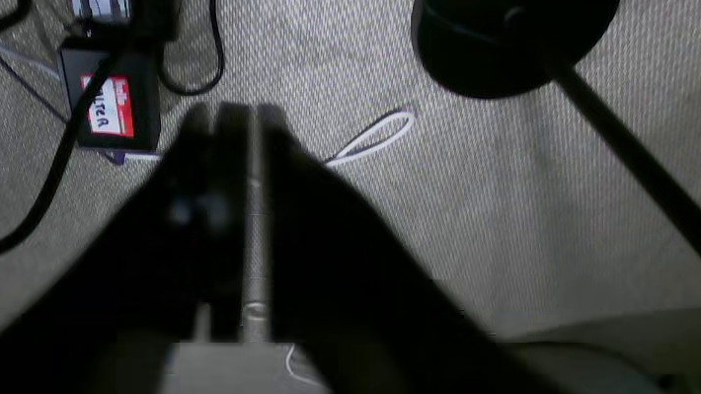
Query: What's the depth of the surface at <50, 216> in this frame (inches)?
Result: About 29.9 in.
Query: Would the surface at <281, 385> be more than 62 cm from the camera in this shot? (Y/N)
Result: Y
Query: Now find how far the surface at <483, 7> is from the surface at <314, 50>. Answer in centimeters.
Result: Best guess: 19.2 cm.
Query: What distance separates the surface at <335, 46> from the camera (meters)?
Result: It's 0.661 m away.
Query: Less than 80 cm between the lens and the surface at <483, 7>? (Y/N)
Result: Y
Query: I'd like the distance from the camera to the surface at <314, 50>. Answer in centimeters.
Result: Roughly 66.1 cm.
